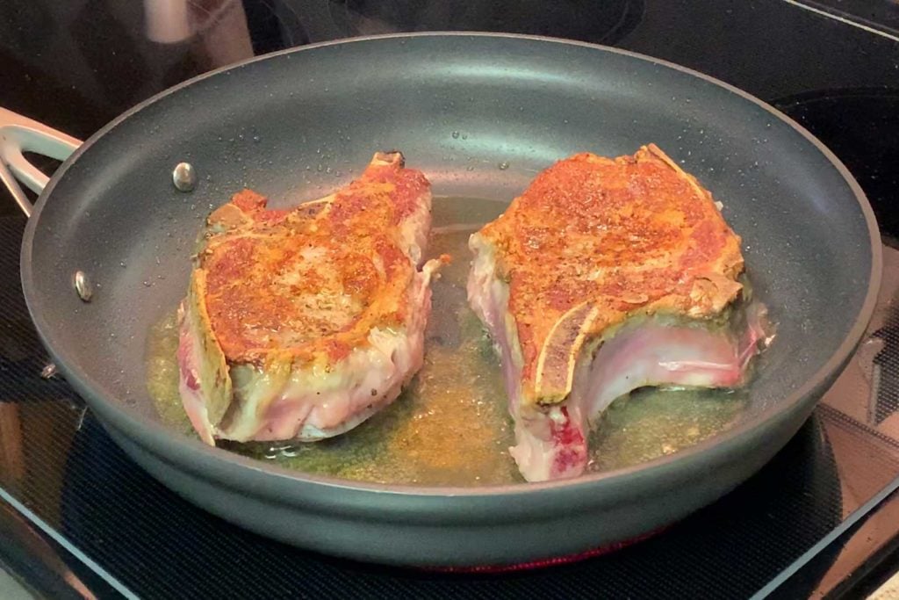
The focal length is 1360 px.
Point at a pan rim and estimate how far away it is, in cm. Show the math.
Location: (254, 466)
Endpoints: (46, 340), (876, 296)
Size in the image = sqrt((876 - 46)^2 + (340 - 296)^2) = 831 px
True size ≈ 29.5 cm
Distance from the camera = focal length * true size / size in the image = 1360 * 29.5 / 831 = 48.3 cm
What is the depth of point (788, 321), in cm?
61.1
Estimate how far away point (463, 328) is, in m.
0.63
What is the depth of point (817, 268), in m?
0.61
